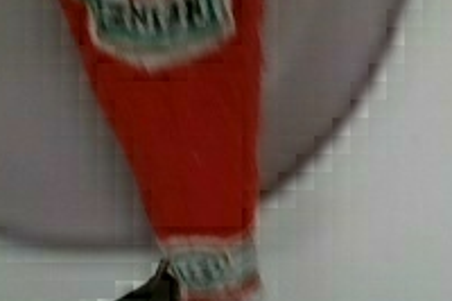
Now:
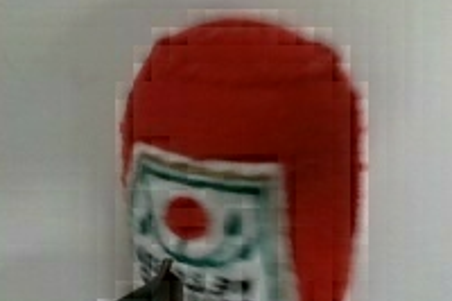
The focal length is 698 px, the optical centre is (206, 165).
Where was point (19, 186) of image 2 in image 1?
out of view
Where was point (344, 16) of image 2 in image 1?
out of view
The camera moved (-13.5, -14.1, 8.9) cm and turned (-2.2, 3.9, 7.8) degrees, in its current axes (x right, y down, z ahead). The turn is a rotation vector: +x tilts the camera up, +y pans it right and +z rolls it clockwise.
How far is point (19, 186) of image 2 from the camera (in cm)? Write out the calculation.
In image 1: out of view, so can't triangulate
Estimated depth ≈ 22.3 cm
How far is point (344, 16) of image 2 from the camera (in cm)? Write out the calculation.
In image 1: out of view, so can't triangulate
Estimated depth ≈ 22.1 cm
